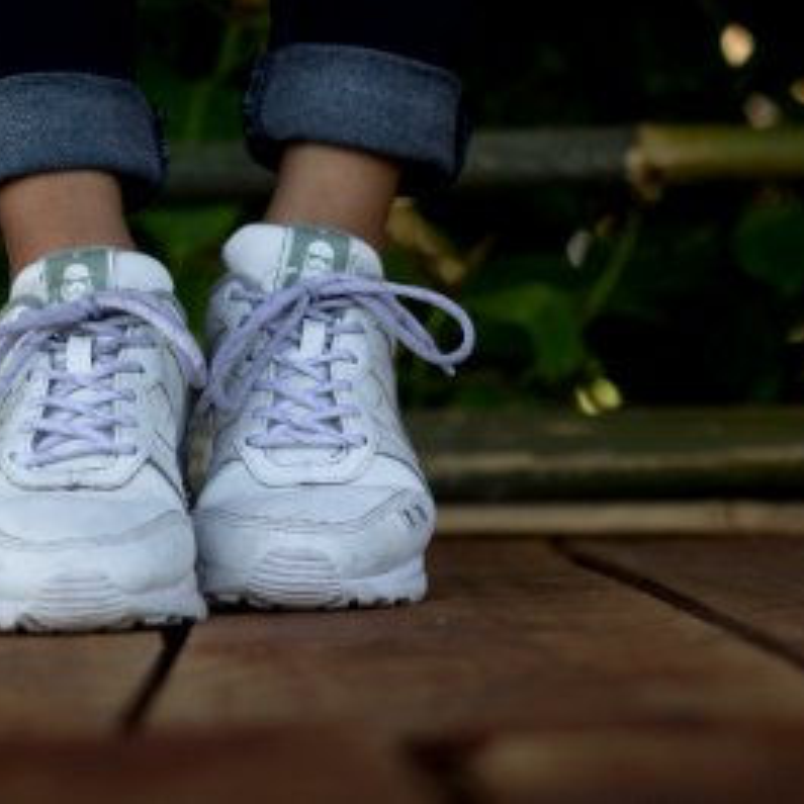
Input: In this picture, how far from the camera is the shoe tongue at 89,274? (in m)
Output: 1.485m
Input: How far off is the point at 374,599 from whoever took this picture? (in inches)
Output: 58.0in
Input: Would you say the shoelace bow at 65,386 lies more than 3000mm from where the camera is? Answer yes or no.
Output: no
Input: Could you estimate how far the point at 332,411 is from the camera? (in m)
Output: 1.511m
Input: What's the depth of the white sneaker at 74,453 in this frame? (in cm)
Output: 145.3cm
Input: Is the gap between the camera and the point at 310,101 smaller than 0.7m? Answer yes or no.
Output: no
